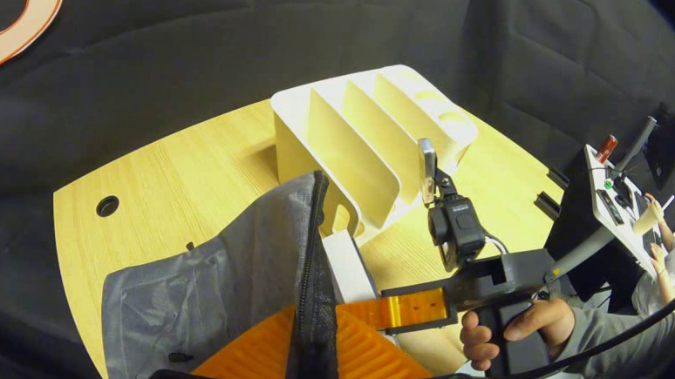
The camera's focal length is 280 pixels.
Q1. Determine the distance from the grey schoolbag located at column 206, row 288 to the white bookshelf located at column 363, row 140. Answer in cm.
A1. approximately 32.4 cm

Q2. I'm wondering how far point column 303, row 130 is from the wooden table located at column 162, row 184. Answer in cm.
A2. approximately 30.5 cm

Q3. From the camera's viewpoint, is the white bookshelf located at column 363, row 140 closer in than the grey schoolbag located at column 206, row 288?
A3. no

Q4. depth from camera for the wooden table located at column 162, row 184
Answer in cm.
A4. approximately 47.5 cm

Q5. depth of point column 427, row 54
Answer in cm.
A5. approximately 75.7 cm

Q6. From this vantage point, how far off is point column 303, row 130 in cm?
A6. approximately 48.3 cm

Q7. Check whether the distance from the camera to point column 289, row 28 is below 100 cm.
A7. yes

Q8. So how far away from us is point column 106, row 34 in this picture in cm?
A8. approximately 27.9 cm

